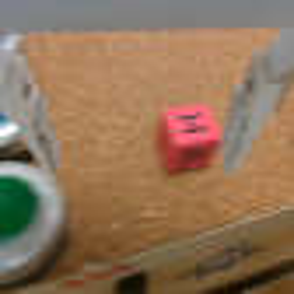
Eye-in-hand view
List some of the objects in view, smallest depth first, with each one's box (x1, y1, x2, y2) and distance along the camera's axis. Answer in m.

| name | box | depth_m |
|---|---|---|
| green push button | [0, 175, 38, 242] | 0.200 |
| red letter cube | [158, 105, 220, 172] | 0.251 |

